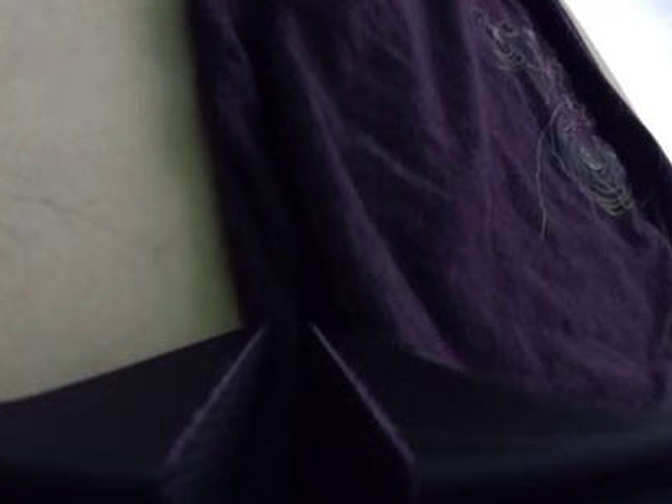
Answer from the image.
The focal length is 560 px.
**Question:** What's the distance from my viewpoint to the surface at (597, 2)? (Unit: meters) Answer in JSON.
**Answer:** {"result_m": 0.552}

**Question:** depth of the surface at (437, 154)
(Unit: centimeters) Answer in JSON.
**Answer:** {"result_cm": 15.8}

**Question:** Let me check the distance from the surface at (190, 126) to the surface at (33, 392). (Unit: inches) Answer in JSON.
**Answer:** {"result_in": 3.2}

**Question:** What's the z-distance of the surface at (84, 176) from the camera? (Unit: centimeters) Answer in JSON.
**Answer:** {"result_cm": 11.9}

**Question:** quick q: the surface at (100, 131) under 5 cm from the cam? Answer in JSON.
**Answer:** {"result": false}

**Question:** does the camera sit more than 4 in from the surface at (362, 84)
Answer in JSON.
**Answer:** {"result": true}

